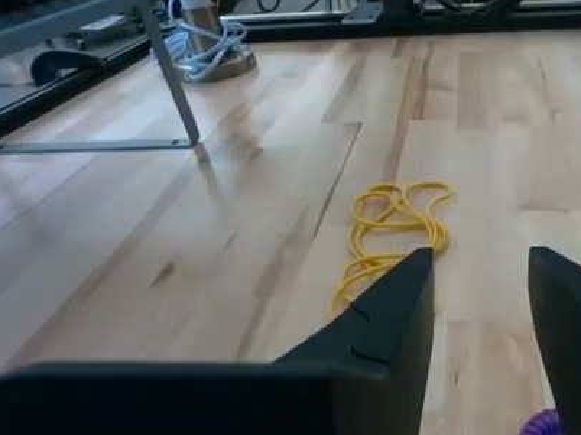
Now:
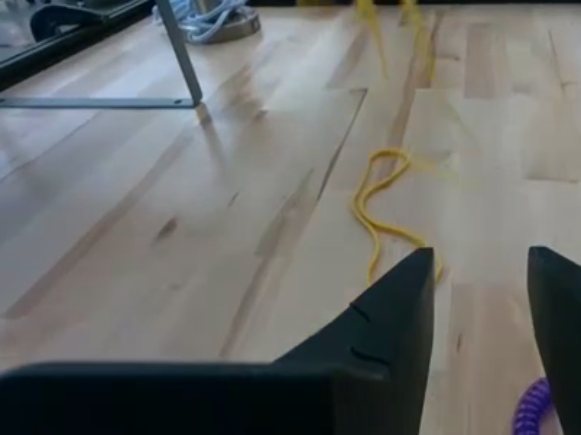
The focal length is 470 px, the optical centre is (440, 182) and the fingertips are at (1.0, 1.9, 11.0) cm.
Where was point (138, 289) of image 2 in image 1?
[137, 335]
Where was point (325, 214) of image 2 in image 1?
[322, 251]
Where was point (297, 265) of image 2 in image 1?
[294, 305]
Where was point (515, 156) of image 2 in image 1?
[508, 187]
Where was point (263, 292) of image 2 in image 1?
[261, 333]
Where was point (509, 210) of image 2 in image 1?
[504, 242]
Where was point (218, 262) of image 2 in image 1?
[217, 304]
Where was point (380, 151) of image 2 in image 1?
[375, 185]
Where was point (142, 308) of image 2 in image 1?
[142, 354]
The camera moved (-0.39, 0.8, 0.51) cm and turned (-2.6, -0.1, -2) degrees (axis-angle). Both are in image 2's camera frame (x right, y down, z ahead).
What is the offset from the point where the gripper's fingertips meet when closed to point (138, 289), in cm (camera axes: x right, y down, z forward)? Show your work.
Same point in image 1: (137, 335)
Lens distortion: small, but the shift is too small to rely on once the turn is undone
Estimated depth ≈ 23.9 cm
Right of the camera ≈ -15.6 cm
Down from the camera ≈ 5.5 cm
Offset = (right, down, depth) − fingertips = (-15.6, 5.5, 23.9) − (1.0, 1.9, 11.0) = (-16.6, 3.6, 12.9) cm
Is that point where the fingertips would close? no
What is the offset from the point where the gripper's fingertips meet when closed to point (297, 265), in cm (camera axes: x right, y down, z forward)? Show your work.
Same point in image 1: (294, 305)
Lens distortion: small, but the shift is too small to rely on once the turn is undone
Estimated depth ≈ 25.0 cm
Right of the camera = (x − centre x) × depth ÷ focal length = (297 − 440) × 25.0 ÷ 470 = -7.6 cm
Down from the camera = (y − centre y) × depth ÷ focal length = (265 − 182) × 25.0 ÷ 470 = 4.4 cm
Offset = (right, down, depth) − fingertips = (-7.6, 4.4, 25.0) − (1.0, 1.9, 11.0) = (-8.6, 2.5, 14.0) cm
Is that point where the fingertips would close? no
